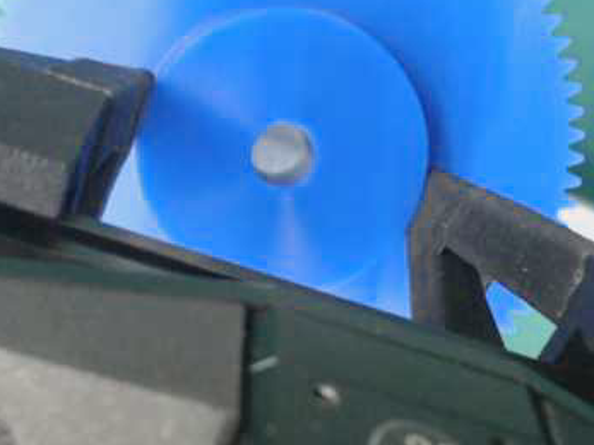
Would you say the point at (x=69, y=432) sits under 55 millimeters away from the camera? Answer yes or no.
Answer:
No
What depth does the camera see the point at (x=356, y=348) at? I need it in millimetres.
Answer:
103 millimeters
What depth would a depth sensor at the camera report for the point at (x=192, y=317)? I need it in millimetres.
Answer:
102 millimeters
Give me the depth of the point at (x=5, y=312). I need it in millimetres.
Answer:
95 millimeters
